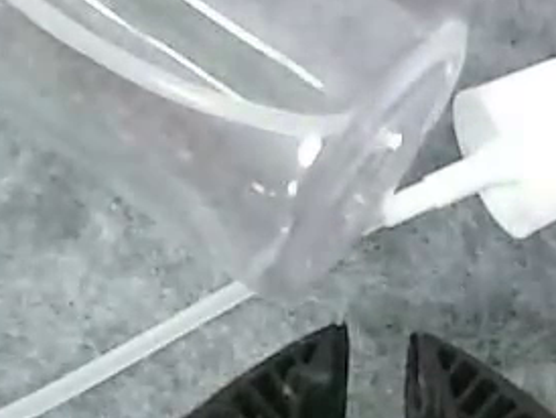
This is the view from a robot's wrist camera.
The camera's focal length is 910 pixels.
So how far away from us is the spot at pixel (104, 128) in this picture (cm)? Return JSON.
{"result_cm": 14.9}

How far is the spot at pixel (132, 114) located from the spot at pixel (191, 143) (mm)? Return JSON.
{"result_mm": 10}

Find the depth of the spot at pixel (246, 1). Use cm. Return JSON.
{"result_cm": 14.7}

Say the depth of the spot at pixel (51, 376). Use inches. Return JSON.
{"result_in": 5.7}

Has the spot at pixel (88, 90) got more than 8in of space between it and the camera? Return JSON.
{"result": false}

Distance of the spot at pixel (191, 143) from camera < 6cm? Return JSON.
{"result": false}

